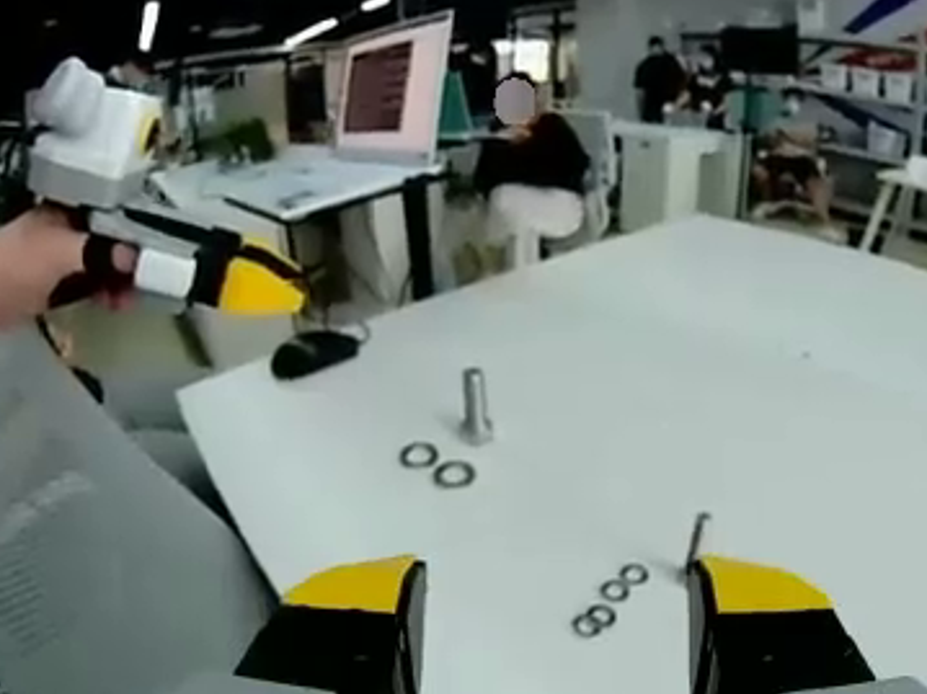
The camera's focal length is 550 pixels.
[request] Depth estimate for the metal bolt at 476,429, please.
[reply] 0.473 metres
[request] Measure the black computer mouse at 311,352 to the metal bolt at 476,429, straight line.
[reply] 0.250 metres
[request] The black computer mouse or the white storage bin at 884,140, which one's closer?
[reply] the black computer mouse
